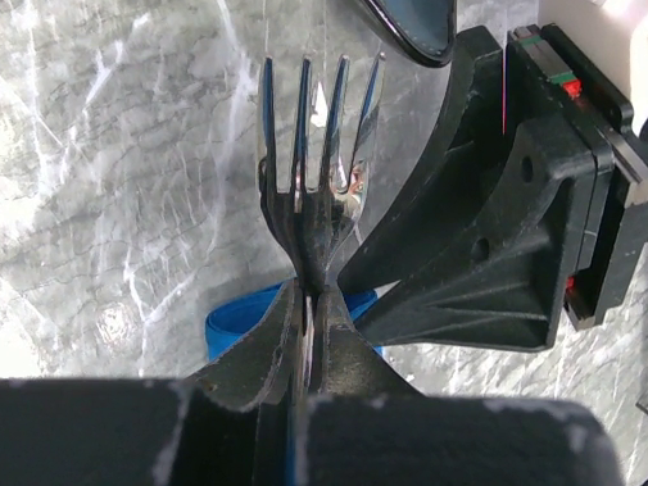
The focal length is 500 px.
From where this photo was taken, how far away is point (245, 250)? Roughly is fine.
The depth is 0.23m.
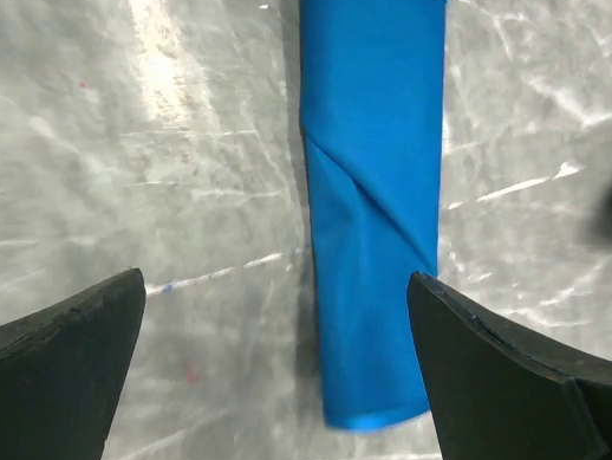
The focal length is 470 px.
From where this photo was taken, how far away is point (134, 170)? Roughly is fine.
The depth is 0.21m.
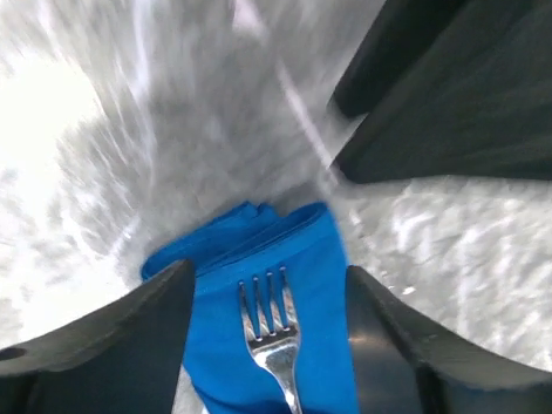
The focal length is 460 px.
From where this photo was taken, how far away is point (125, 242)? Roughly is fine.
The depth is 0.20m.
